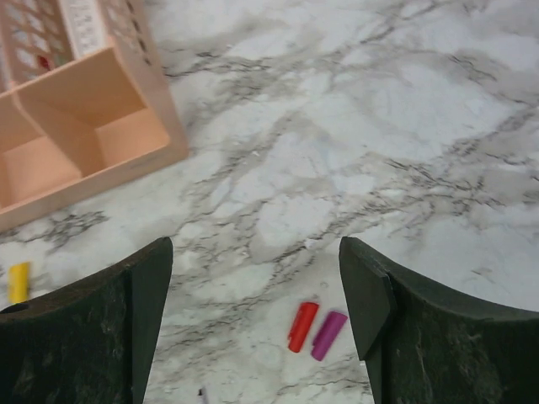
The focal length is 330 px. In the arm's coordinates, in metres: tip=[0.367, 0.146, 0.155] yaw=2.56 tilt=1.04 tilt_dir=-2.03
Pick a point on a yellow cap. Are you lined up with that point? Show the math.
Yellow cap: at (19, 273)
Spot straight below the gripper: (291, 247)
Error right in the image ≈ -0.261 m
Error up in the image ≈ -0.022 m
Image right, in the arm's axes = (cos(yaw), sin(yaw)) = (cos(2.56), sin(2.56)) = (-0.836, 0.549)
Image up, in the arm's axes = (-sin(yaw), cos(yaw)) = (-0.549, -0.836)
Move = error right * image right + error up * image up = -0.261 * (-0.836, 0.549) + (-0.022) * (-0.549, -0.836) = (0.230, -0.125) m
Goal = tip + move = (0.367, 0.146) + (0.230, -0.125) = (0.597, 0.021) m
Distance to move = sqrt(0.230^2 + (-0.125)^2) = 0.262 m
Lined up (within 0.02 m)? 0.262 >= 0.02, so no
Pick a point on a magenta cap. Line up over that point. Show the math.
Magenta cap: at (333, 323)
Spot straight below the gripper: (291, 247)
Error right in the image ≈ 0.033 m
Error up in the image ≈ -0.060 m
Image right, in the arm's axes = (cos(yaw), sin(yaw)) = (cos(2.56), sin(2.56)) = (-0.836, 0.549)
Image up, in the arm's axes = (-sin(yaw), cos(yaw)) = (-0.549, -0.836)
Move = error right * image right + error up * image up = 0.033 * (-0.836, 0.549) + (-0.060) * (-0.549, -0.836) = (0.005, 0.068) m
Goal = tip + move = (0.367, 0.146) + (0.005, 0.068) = (0.372, 0.214) m
Distance to move = sqrt(0.005^2 + 0.068^2) = 0.068 m
Lined up before the move (within 0.02 m)? 0.068 >= 0.02, so no
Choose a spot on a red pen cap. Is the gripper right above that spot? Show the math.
Red pen cap: at (307, 309)
Spot straight below the gripper: (291, 247)
Error right in the image ≈ 0.013 m
Error up in the image ≈ -0.049 m
Image right, in the arm's axes = (cos(yaw), sin(yaw)) = (cos(2.56), sin(2.56)) = (-0.836, 0.549)
Image up, in the arm's axes = (-sin(yaw), cos(yaw)) = (-0.549, -0.836)
Move = error right * image right + error up * image up = 0.013 * (-0.836, 0.549) + (-0.049) * (-0.549, -0.836) = (0.016, 0.048) m
Goal = tip + move = (0.367, 0.146) + (0.016, 0.048) = (0.383, 0.194) m
Distance to move = sqrt(0.016^2 + 0.048^2) = 0.051 m
Lined up (within 0.02 m)? 0.051 >= 0.02, so no
